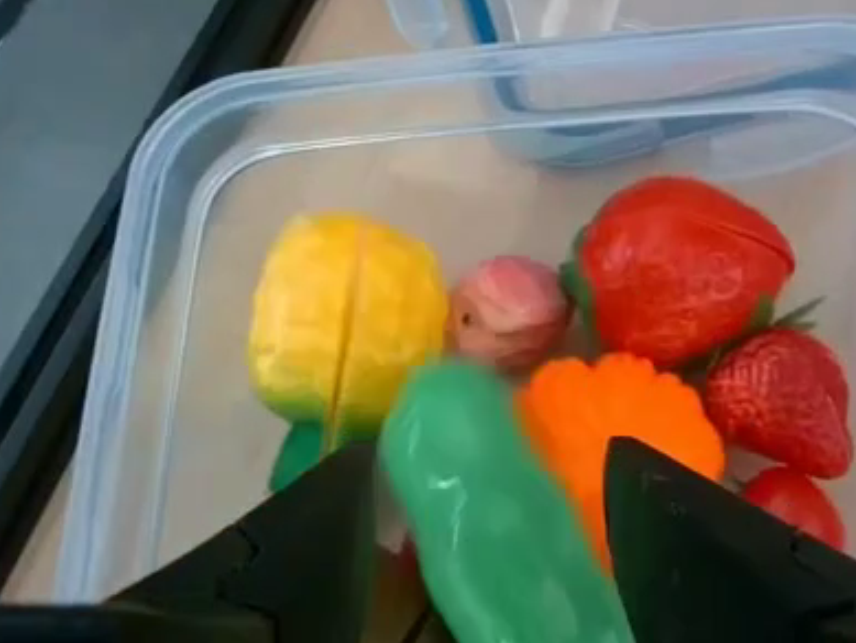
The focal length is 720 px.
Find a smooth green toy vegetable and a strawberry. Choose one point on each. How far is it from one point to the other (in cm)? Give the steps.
Smooth green toy vegetable: pixel (524, 595), depth ≈ 12.4 cm
Strawberry: pixel (773, 390), depth ≈ 15.2 cm
Difference in the image plane ≈ 6.6 cm
Depth difference = 15.2 - 12.4 = 2.8 cm
Total distance = √(difference in the image plane² + depth difference²) = √(6.6² + 2.8²) = 7.2 cm
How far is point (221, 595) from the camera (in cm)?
6.1
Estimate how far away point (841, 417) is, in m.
0.152
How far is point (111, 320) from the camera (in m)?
0.140
